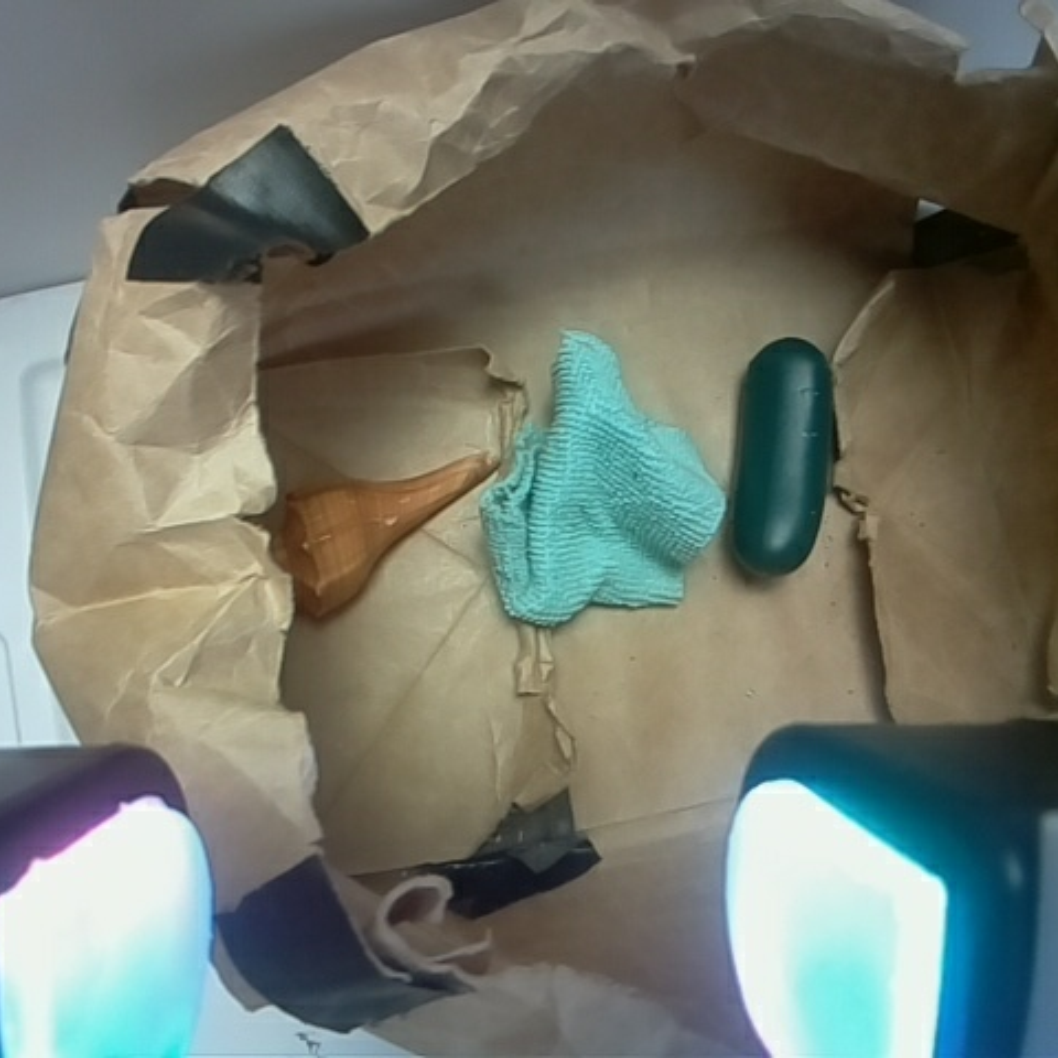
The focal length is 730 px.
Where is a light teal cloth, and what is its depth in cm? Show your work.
Location: (605, 505)
Opposite edges: (544, 624), (648, 417)
Size in the image = sqrt((648 - 544)^2 + (624 - 417)^2) = 232 px
True size ≈ 6.1 cm
Depth = focal length * true size / size in the image = 730 * 6.1 / 232 = 19.2 cm
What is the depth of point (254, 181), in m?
0.117
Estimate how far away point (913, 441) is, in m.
0.225
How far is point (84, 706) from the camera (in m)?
0.114
